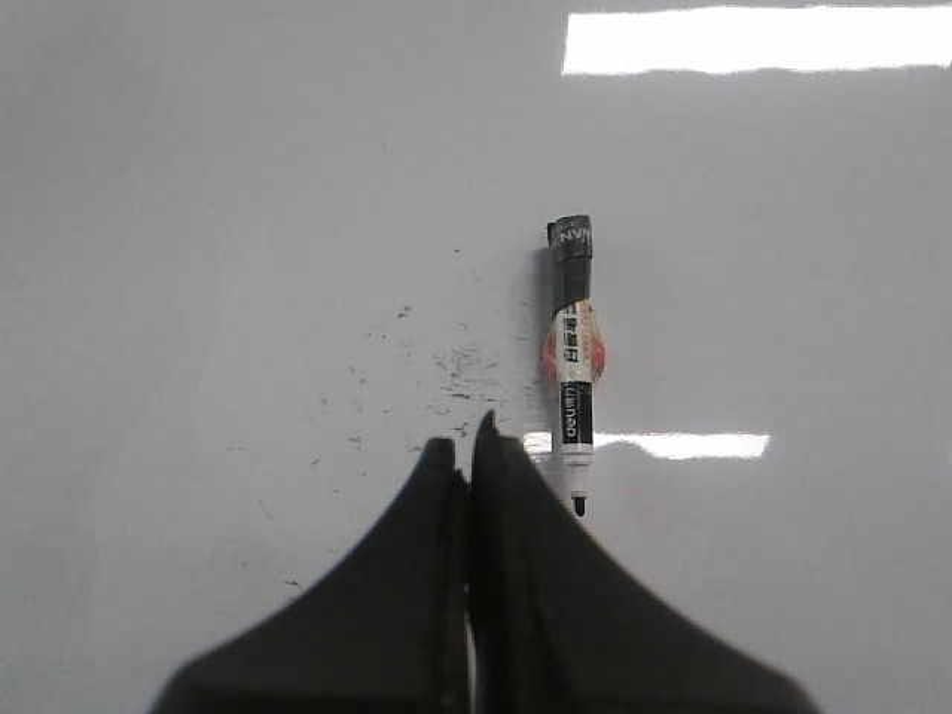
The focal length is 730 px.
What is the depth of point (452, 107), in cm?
39.4
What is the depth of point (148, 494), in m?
0.34
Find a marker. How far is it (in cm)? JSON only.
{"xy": [573, 350], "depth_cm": 33.8}
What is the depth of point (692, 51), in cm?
40.1
